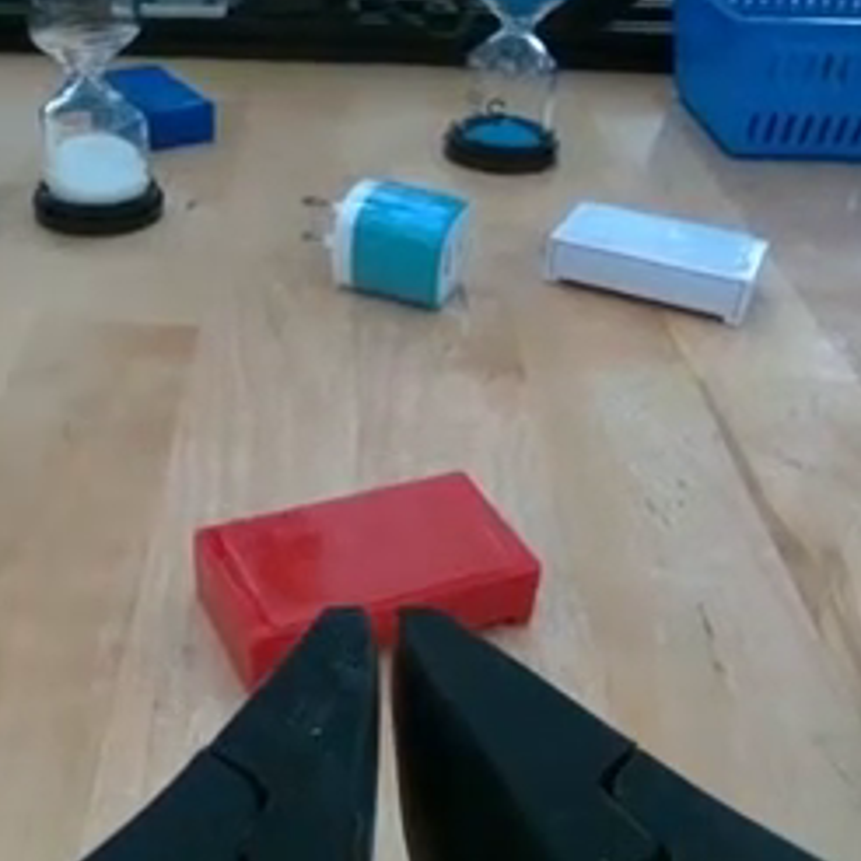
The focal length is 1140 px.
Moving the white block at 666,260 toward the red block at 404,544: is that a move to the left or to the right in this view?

left

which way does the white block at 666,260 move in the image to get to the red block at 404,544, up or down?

down

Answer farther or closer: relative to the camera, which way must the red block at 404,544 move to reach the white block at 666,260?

farther

